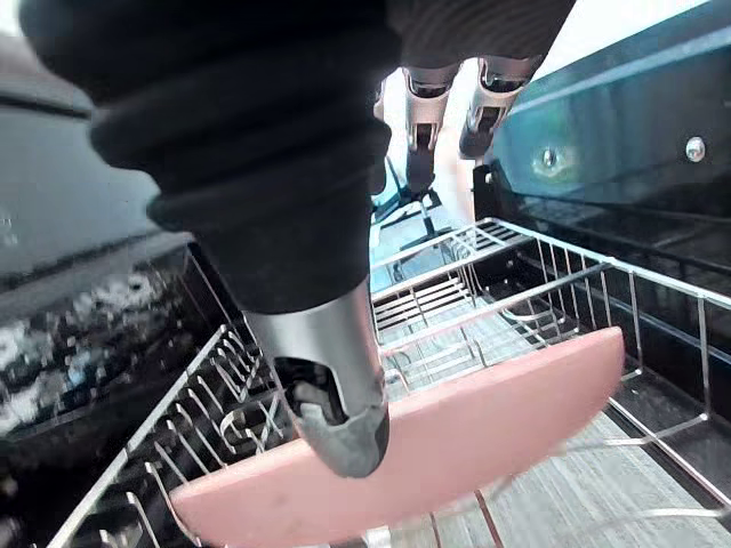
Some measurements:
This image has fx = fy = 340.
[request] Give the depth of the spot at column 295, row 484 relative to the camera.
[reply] 11.8 centimeters, roughly.
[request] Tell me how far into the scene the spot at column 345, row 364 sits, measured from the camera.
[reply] The camera is 7.3 centimeters from the spot at column 345, row 364.
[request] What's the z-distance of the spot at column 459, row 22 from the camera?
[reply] Somewhere near 6.1 centimeters.
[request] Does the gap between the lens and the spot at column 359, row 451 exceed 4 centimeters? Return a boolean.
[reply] true
